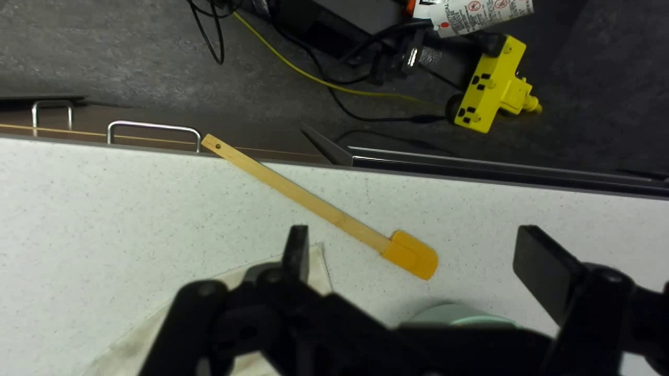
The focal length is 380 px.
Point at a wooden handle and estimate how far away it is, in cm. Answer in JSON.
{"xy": [361, 231], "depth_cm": 41.2}
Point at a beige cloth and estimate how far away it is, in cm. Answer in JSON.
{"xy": [119, 362], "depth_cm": 41.0}
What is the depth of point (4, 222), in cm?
35.7
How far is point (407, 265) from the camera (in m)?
0.428
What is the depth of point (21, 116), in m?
0.632
